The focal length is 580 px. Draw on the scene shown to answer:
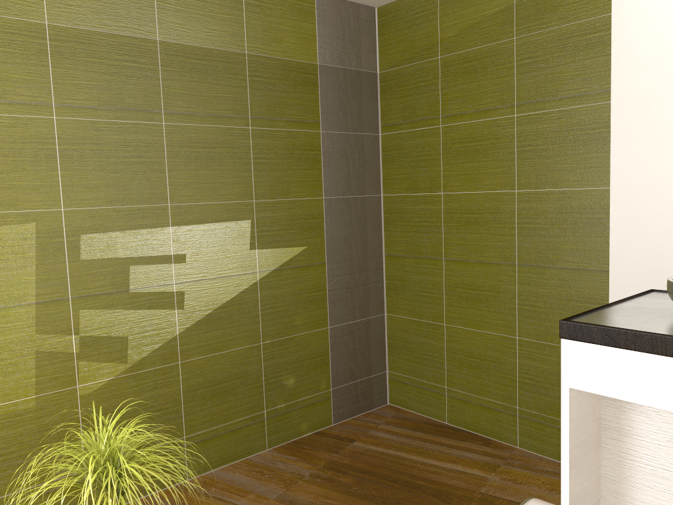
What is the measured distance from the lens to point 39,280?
2.63 meters

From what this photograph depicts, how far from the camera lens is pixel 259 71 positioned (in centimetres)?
334

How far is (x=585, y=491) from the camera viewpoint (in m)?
1.79

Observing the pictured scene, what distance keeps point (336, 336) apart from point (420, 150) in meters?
1.33

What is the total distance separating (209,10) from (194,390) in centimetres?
205

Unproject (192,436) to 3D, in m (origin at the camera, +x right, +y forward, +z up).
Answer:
(-0.79, 3.18, -1.00)

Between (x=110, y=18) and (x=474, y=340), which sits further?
(x=474, y=340)

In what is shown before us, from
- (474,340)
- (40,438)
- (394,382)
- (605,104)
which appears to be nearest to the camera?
(40,438)

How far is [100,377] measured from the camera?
9.30ft

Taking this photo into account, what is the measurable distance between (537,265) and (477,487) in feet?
3.98

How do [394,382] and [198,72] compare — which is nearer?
[198,72]

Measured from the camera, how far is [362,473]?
3.18 m

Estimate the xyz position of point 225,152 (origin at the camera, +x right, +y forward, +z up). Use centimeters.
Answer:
(-62, 322, 55)

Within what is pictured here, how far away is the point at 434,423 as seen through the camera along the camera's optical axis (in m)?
3.81

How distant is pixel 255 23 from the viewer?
3304mm

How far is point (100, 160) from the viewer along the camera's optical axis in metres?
2.78

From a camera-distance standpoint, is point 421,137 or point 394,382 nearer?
point 421,137

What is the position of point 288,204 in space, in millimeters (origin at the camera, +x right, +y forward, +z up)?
(-288, 3524, 288)

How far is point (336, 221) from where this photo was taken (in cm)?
378

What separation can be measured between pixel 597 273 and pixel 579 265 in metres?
0.10

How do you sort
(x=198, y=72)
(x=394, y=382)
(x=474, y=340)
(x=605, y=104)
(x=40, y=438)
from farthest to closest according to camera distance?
(x=394, y=382), (x=474, y=340), (x=198, y=72), (x=605, y=104), (x=40, y=438)

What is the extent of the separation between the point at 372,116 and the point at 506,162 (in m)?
1.06

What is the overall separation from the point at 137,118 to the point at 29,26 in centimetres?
59
